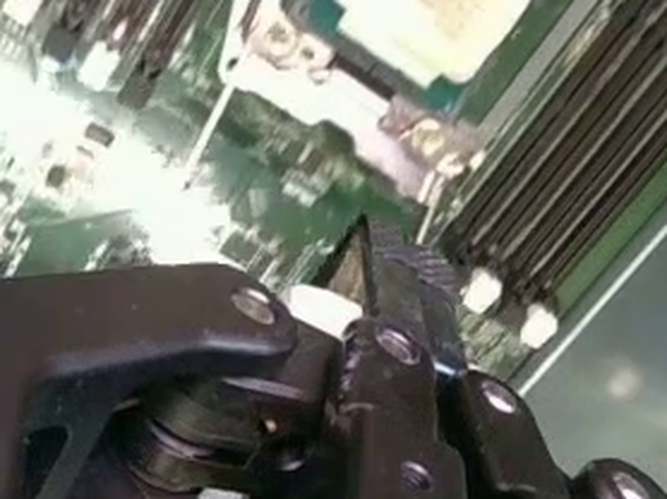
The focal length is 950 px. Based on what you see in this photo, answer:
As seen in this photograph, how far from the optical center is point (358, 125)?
25.1cm

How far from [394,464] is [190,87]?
0.566ft

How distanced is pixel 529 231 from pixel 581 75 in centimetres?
4.5

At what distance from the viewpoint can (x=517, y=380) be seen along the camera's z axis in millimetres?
291

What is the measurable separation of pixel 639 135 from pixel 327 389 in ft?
0.560

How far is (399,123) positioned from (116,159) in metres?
0.076

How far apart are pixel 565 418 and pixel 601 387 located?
0.014 meters

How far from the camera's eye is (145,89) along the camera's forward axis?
0.231m

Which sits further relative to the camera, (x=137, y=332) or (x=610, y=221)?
(x=610, y=221)

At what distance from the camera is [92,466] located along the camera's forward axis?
0.108m

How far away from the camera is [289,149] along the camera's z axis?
0.259 meters

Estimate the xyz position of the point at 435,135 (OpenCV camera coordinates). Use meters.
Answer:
(0.027, -0.029, 0.254)

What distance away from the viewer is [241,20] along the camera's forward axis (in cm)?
24.1

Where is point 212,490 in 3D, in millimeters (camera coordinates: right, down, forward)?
(-16, 31, 121)

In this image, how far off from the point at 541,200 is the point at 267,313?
163mm

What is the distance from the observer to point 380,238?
0.549 feet

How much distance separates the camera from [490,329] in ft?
0.935

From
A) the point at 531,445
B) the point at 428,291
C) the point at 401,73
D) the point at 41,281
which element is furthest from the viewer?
the point at 401,73

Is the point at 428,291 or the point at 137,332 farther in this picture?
the point at 428,291

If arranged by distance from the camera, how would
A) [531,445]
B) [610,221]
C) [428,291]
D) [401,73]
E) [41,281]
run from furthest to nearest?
1. [610,221]
2. [401,73]
3. [428,291]
4. [531,445]
5. [41,281]

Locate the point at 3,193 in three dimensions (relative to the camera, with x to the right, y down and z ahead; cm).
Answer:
(-8.9, -1.5, 25.7)

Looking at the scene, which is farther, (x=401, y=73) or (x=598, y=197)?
(x=598, y=197)

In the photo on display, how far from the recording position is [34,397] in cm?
8.5
